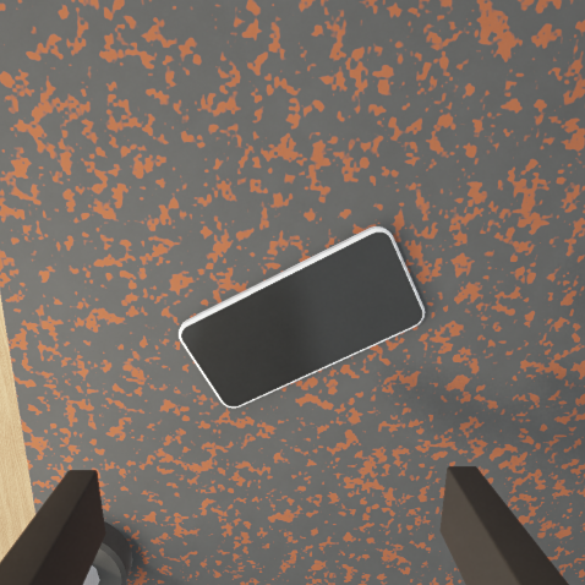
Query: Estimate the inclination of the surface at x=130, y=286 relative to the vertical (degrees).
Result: 90
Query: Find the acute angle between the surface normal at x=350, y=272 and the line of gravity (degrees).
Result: 0
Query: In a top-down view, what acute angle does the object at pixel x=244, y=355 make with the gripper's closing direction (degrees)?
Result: 27
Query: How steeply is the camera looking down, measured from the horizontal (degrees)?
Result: 70
